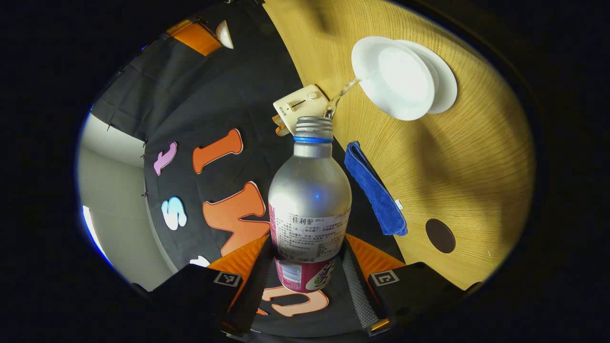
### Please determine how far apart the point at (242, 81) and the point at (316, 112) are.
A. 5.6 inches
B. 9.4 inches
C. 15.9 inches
C

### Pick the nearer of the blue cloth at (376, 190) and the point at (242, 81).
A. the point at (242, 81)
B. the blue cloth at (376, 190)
B

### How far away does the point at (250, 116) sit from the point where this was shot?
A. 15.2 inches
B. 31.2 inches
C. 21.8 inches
C

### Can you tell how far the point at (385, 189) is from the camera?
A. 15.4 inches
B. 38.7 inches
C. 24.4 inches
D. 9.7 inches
A

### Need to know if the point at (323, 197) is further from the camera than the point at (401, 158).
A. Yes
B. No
B

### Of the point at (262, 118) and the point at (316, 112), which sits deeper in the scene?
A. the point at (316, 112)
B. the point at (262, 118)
B

